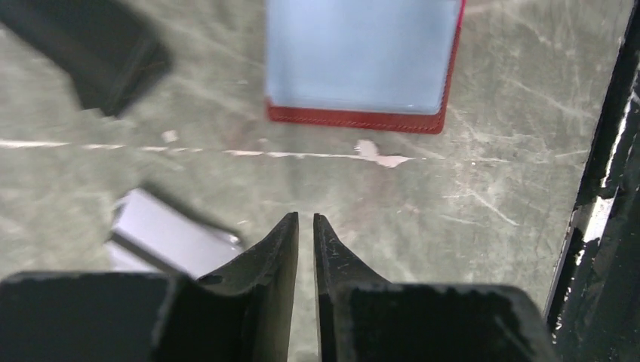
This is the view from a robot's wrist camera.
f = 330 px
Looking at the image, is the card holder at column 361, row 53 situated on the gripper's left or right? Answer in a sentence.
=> Aligning the TCP with the card holder at column 361, row 53 requires a shift to the right.
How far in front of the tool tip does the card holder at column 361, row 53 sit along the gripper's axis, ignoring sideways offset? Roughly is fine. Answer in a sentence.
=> The forward distance from the fingertips along the approach axis to the card holder at column 361, row 53 is 81 mm.
